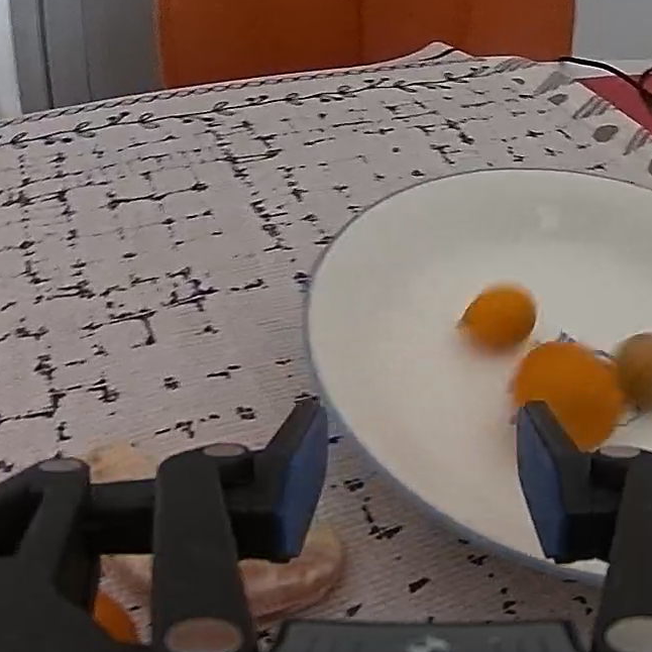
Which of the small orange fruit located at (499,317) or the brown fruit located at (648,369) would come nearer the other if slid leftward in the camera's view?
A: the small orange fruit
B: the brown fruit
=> B: the brown fruit
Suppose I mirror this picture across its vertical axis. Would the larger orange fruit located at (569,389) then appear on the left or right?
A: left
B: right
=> A: left
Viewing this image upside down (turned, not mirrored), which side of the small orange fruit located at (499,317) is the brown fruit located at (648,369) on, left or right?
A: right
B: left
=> B: left
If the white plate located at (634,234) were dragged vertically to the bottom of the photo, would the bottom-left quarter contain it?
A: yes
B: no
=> B: no
